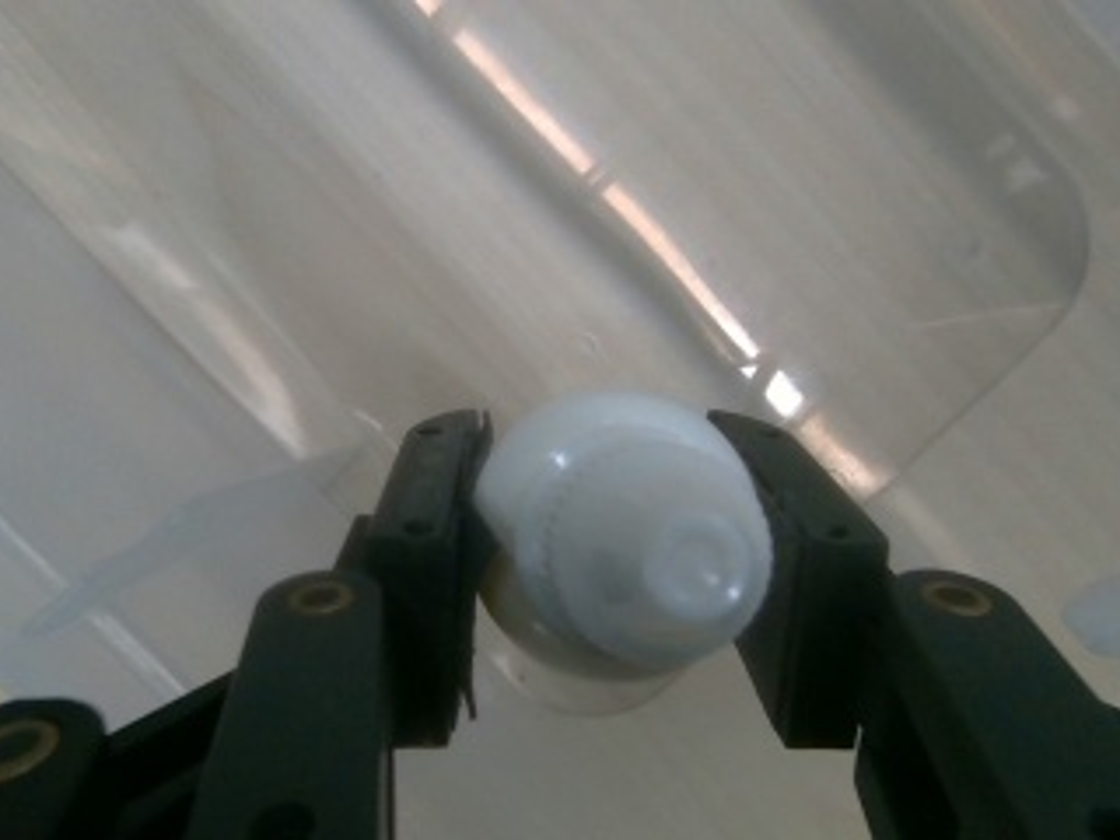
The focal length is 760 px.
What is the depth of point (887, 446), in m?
0.179
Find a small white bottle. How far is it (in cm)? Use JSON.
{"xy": [628, 582], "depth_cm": 7.1}
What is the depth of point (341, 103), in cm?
17.5
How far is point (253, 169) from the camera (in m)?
0.176
